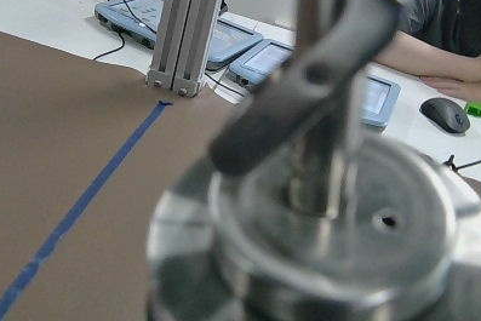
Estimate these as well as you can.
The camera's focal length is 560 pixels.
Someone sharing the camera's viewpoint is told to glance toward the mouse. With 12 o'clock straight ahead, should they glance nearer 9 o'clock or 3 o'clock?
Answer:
3 o'clock
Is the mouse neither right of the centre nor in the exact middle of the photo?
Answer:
no
